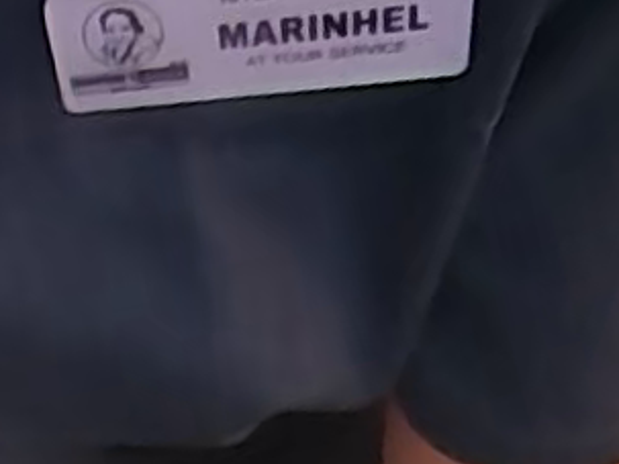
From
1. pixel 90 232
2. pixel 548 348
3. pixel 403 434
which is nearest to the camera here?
pixel 90 232

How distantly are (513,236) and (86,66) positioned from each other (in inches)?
3.75

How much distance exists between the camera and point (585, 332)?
0.901ft

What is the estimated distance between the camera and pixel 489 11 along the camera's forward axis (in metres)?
0.225

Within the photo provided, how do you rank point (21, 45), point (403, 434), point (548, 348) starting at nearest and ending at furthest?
1. point (21, 45)
2. point (548, 348)
3. point (403, 434)

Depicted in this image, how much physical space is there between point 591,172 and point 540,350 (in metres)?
0.044

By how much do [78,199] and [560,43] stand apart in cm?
9.6

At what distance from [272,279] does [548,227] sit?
0.189 feet

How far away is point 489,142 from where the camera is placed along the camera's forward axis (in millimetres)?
243

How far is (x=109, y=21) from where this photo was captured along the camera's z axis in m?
0.219

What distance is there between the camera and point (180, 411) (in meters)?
0.261

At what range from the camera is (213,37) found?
0.224 m

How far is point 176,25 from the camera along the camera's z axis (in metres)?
0.222

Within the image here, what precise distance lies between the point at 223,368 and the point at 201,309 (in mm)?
14

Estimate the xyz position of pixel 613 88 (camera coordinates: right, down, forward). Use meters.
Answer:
(0.057, -0.027, 0.244)

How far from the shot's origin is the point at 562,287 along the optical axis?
0.881 feet

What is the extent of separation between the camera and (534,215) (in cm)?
25.8

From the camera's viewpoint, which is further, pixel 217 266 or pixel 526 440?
pixel 526 440

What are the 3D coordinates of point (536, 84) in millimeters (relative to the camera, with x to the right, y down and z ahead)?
(42, -27, 237)

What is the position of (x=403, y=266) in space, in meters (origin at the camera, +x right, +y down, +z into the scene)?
(0.020, 0.008, 0.268)

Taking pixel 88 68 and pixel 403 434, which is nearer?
pixel 88 68

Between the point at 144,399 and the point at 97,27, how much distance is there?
0.082 metres

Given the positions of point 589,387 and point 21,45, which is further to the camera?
point 589,387
